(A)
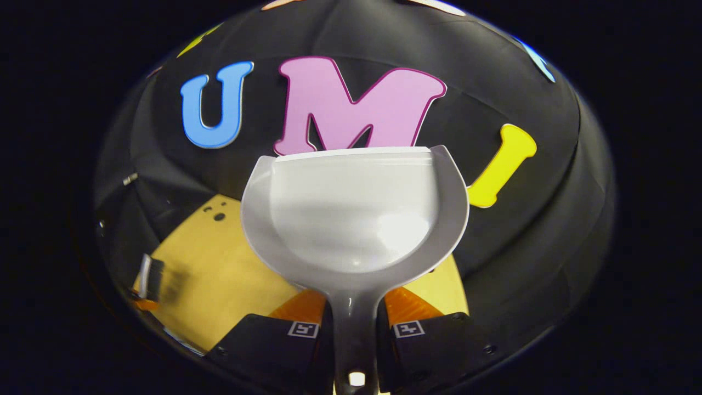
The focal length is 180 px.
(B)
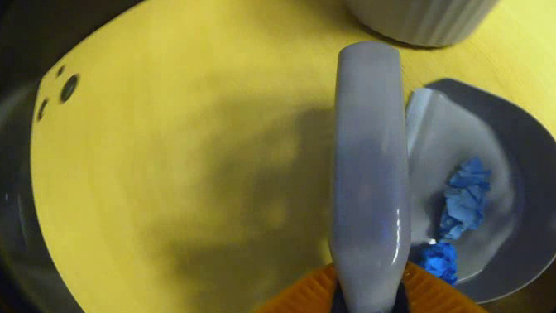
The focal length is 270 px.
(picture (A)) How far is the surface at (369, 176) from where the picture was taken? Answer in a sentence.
The depth is 17.7 cm.
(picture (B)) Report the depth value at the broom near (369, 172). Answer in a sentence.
I'd estimate 10.7 cm.
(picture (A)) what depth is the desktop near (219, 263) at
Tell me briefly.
Around 34.8 cm.
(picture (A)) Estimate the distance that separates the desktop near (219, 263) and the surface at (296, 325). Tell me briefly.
Just about 45.6 cm.
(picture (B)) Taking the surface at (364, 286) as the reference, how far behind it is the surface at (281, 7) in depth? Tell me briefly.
Something like 16.4 cm.
